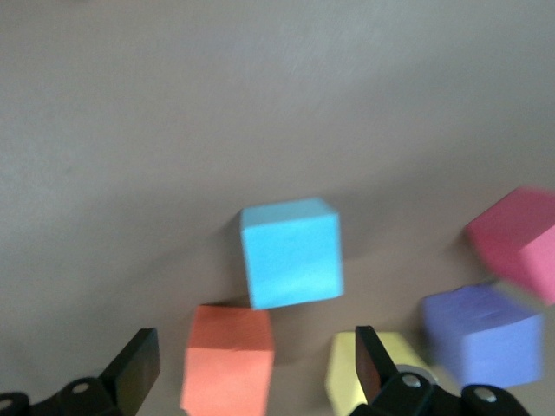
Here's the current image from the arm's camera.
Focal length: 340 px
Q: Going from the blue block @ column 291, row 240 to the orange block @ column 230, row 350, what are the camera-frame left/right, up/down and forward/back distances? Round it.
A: Left 0.04 m, then down 0.08 m, then forward 0.02 m.
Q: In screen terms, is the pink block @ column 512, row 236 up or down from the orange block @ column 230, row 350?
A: Up.
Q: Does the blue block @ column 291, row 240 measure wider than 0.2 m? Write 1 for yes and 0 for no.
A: 0
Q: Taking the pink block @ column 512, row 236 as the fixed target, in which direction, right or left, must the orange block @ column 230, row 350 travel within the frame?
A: Right.
